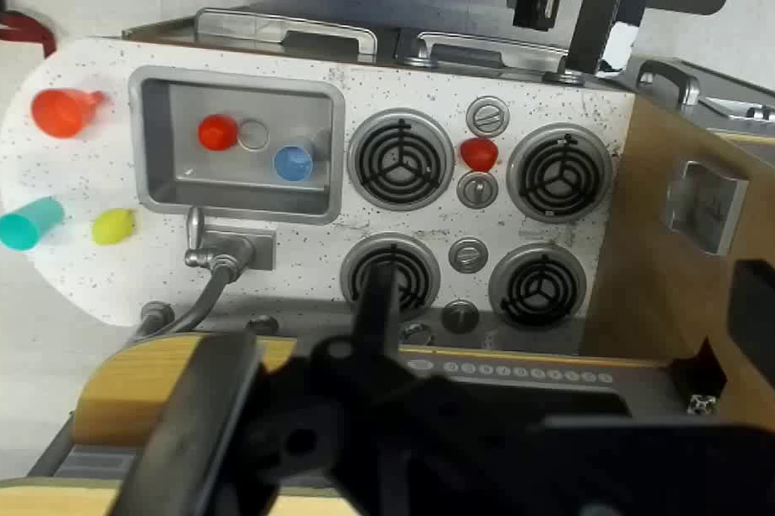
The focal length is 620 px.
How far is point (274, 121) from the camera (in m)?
0.80
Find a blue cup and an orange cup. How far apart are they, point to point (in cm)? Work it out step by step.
Blue cup: pixel (23, 225), depth ≈ 70.3 cm
Orange cup: pixel (64, 106), depth ≈ 67.9 cm
Difference in the image plane ≈ 14.6 cm
Depth difference = 70.3 - 67.9 = 2.4 cm
Straight-line distance = √(difference in the image plane² + depth difference²) = √(14.6² + 2.4²) = 14.8 cm
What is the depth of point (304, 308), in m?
0.82
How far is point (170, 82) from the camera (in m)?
0.76
